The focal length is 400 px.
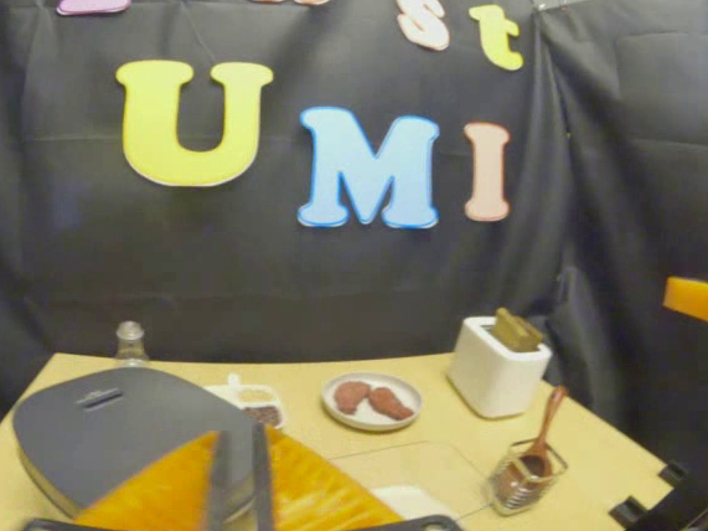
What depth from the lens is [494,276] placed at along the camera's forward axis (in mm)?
1168

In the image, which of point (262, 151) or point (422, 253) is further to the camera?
point (422, 253)

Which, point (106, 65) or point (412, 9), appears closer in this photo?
point (106, 65)

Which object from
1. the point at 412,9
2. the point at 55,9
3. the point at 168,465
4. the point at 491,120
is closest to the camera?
the point at 168,465

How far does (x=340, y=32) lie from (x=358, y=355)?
940mm

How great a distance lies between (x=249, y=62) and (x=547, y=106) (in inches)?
36.83

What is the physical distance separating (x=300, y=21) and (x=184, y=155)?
487 millimetres

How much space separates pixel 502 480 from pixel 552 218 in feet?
2.994

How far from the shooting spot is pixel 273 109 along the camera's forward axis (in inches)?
31.80

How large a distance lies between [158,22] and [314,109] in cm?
43.6

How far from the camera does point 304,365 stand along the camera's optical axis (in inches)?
35.57

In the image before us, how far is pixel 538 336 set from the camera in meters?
0.783

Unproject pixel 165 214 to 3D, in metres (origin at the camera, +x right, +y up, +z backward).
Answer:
(-0.389, 0.123, -0.750)

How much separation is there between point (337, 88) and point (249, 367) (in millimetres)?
768

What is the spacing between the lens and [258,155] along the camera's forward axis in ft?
2.668

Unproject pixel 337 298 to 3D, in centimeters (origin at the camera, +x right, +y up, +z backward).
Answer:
(-3.8, -9.0, -96.1)

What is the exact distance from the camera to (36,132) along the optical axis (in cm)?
58.4

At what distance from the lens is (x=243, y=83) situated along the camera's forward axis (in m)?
0.763

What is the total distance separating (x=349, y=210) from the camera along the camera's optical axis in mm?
927

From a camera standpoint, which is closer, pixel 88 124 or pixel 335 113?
pixel 88 124

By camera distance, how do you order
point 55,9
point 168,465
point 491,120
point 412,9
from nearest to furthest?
point 168,465, point 55,9, point 412,9, point 491,120

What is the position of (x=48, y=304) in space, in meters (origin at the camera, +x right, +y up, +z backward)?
(-0.651, -0.106, -0.667)

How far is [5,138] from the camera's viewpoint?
21.66 inches
